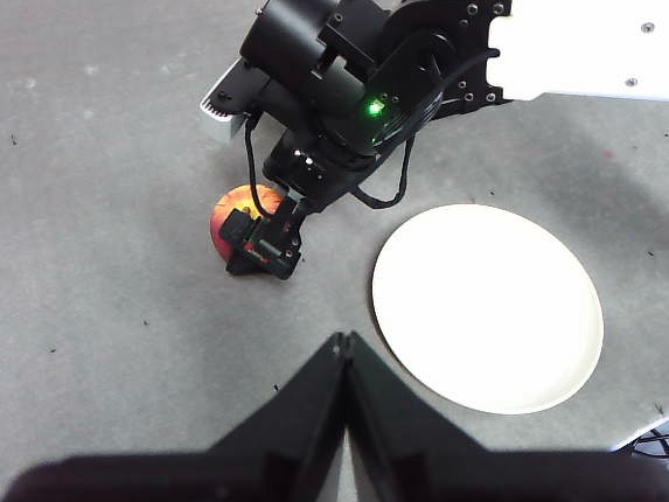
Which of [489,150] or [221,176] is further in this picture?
[489,150]

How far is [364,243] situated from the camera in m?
0.514

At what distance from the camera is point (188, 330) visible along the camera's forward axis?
45.3cm

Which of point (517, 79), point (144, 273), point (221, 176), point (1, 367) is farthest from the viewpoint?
point (221, 176)

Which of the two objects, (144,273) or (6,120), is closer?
(144,273)

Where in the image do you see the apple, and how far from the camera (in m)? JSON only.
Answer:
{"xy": [222, 214], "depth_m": 0.444}

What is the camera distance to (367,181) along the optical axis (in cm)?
55.5

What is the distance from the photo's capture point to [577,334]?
0.462m

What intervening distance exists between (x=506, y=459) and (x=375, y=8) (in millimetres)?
299

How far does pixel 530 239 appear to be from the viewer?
20.02 inches

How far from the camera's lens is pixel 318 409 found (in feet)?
0.297

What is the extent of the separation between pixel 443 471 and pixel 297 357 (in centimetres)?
40.0

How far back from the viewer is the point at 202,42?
65.7 centimetres

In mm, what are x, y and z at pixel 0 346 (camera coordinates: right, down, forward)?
(-268, 77, 435)

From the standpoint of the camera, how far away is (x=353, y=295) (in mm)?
482

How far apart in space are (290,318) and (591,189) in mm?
354

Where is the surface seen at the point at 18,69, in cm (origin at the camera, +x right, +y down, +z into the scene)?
(-35.9, -20.7, 60.8)

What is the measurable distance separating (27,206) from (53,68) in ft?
0.654
